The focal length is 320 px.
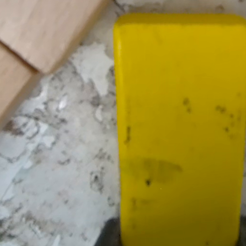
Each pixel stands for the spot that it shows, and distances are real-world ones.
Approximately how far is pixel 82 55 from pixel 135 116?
2.4 centimetres

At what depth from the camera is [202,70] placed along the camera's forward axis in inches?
2.65

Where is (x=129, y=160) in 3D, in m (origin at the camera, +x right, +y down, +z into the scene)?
(0.002, 0.008, 0.079)

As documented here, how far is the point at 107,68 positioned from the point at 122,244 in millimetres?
43

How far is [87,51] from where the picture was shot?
3.39 inches

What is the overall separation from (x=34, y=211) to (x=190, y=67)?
0.068 metres

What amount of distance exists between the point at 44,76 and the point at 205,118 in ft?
0.148

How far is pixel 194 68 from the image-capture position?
0.222ft

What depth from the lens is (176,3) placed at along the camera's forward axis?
0.251ft

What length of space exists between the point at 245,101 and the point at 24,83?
0.050m

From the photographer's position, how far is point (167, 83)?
0.070m

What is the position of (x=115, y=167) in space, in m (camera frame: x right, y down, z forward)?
(-0.001, 0.011, 0.099)

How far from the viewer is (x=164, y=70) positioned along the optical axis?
69 millimetres

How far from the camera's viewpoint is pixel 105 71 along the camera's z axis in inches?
3.44

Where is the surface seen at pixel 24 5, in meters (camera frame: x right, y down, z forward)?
(-0.021, -0.024, 0.070)

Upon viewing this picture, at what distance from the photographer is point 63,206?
0.353ft

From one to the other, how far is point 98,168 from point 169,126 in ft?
0.109

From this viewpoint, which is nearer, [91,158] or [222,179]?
[222,179]

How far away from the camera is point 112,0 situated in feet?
0.260
